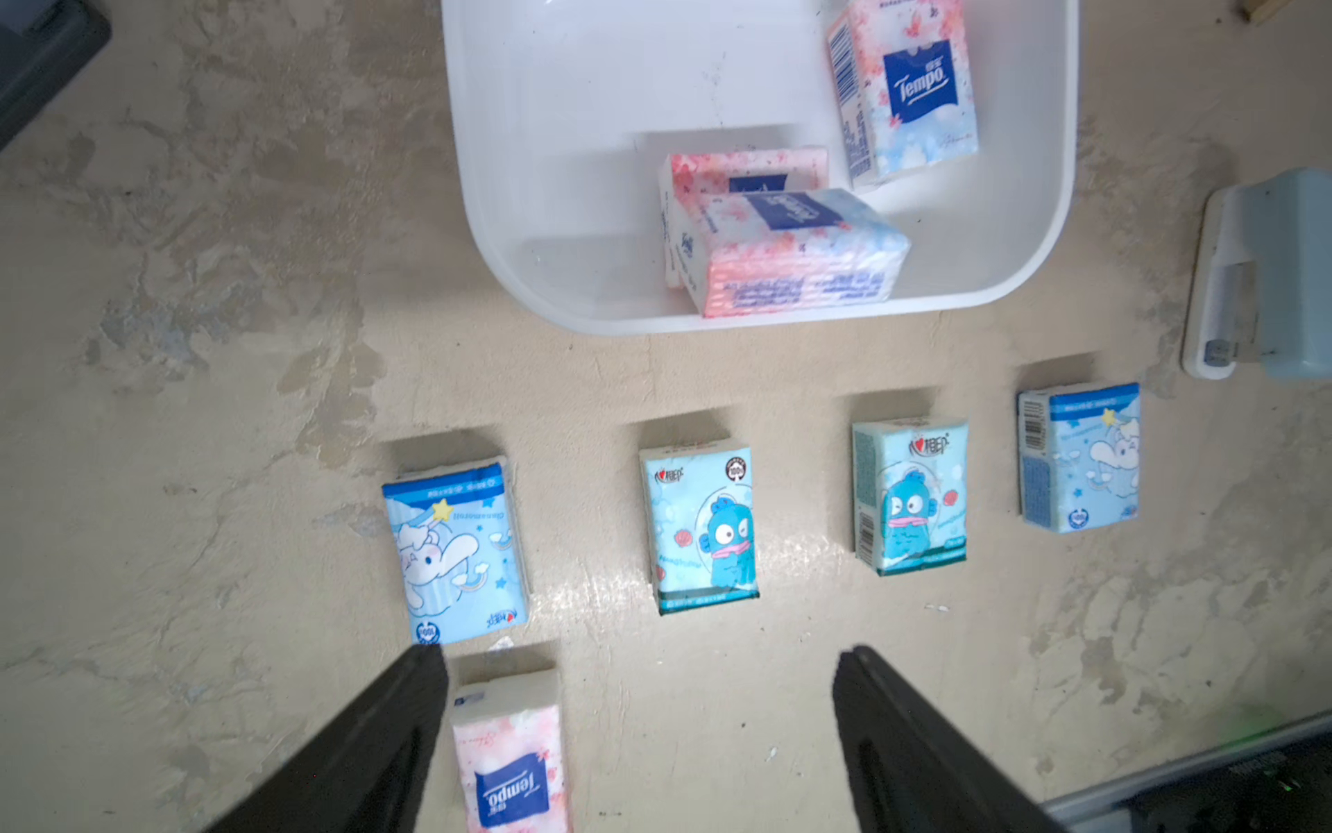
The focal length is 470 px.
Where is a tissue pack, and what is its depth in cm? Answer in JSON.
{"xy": [909, 455], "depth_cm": 23.2}
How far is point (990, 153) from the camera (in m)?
0.219
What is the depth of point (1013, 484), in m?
0.277
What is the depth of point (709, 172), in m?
0.200
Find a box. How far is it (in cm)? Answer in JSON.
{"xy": [1079, 423], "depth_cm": 24.9}
